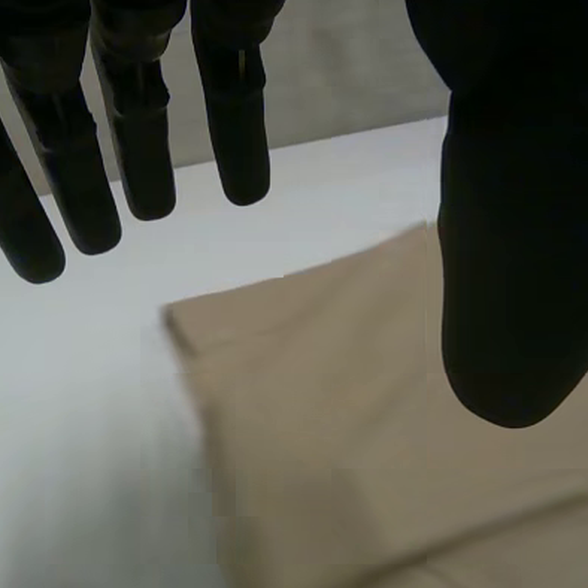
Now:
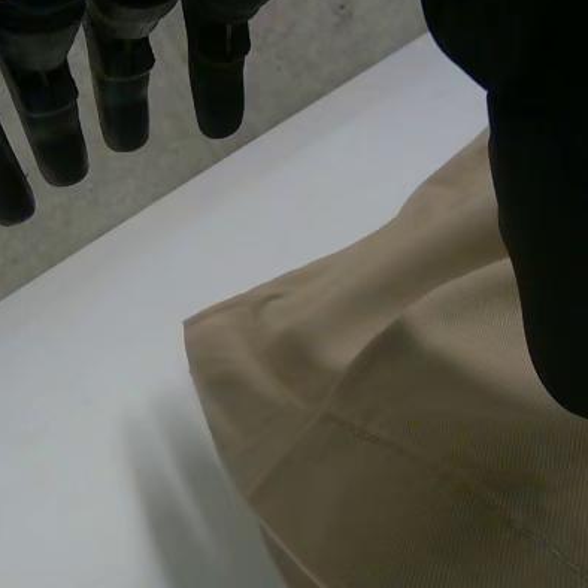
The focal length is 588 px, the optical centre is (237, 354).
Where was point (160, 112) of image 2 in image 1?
[272, 72]
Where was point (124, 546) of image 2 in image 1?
[185, 464]
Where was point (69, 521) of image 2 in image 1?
[132, 426]
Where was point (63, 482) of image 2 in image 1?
[127, 390]
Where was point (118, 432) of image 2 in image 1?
[185, 364]
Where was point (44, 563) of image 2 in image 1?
[106, 453]
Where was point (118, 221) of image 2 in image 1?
[195, 158]
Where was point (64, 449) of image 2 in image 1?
[129, 361]
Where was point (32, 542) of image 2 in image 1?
[93, 431]
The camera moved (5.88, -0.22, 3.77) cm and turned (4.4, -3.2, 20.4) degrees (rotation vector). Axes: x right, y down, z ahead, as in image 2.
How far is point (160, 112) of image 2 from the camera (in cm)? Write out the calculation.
Match in image 1: (272, 72)
Lens distortion: small
Without the rotation = (272, 72) rotated by (-4.4, 3.2, -20.4) degrees = (213, 124)
Disparity in x = 213 − 160 = 53 px
Pixels from centre = 213 − 237 = -24 px
Depth = (focal length × move right − pixels from centre × move ahead) ÷ disparity = (588 × 5.88 − (-24) × 3.77) ÷ 53 = (3457.44 − (-90.48)) ÷ 53 = 3547.92 ÷ 53 = 66.9 cm
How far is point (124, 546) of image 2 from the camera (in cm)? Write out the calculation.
Match in image 1: (185, 464)
Lens distortion: small
Without the rotation = (185, 464) rotated by (-4.4, 3.2, -20.4) degrees = (267, 516)
Disparity in x = 267 − 124 = 143 px
Pixels from centre = 267 − 237 = 30 px
Depth = (focal length × move right − pixels from centre × move ahead) ÷ disparity = (588 × 5.88 − 30 × 3.77) ÷ 143 = (3457.44 − 113.1) ÷ 143 = 3344.34 ÷ 143 = 23.4 cm
